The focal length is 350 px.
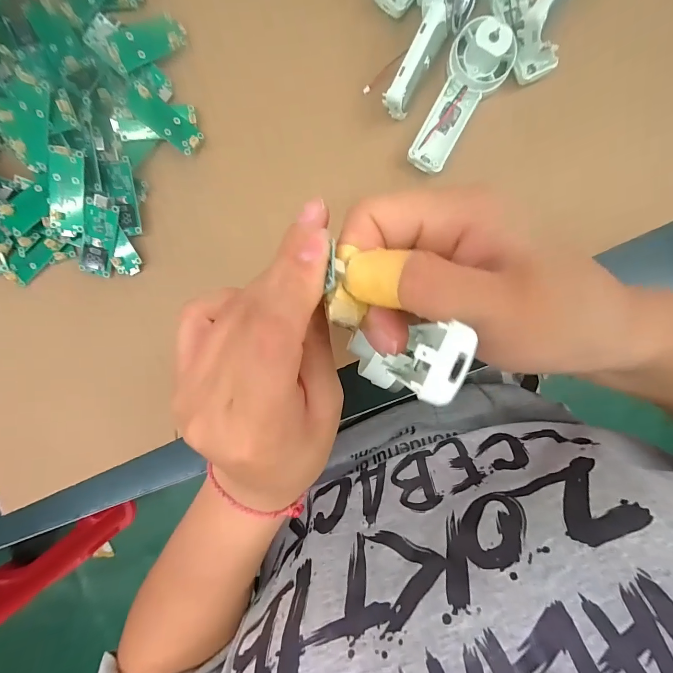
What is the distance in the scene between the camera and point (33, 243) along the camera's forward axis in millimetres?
227

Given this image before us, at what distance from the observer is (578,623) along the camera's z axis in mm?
130

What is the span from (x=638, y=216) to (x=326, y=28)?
25.1cm

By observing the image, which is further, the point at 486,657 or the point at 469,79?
the point at 469,79

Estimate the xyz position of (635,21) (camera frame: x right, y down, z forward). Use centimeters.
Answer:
(19.6, -20.7, 23.5)

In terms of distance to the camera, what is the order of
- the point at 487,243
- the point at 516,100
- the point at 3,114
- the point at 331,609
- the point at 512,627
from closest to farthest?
the point at 487,243
the point at 512,627
the point at 331,609
the point at 3,114
the point at 516,100

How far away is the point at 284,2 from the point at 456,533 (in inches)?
13.41

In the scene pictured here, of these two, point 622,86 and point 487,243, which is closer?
point 487,243

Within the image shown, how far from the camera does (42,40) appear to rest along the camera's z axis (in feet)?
0.69

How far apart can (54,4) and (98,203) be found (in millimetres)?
120

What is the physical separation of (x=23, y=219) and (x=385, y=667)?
12.04 inches

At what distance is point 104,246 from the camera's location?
227mm

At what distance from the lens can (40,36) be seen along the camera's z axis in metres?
0.21

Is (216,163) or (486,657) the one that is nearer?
(486,657)

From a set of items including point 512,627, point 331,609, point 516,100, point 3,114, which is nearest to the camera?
point 512,627

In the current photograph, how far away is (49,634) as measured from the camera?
3.864 ft

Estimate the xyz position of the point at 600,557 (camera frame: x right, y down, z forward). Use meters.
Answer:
(0.106, 0.089, 0.140)

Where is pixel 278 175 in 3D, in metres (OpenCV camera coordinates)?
(-0.040, -0.110, 0.239)

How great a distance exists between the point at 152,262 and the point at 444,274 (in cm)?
20.9

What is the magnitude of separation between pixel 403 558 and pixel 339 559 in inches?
1.32

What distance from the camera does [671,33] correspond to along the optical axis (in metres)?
0.24

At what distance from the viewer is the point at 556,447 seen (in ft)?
0.70

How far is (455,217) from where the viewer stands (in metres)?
0.12
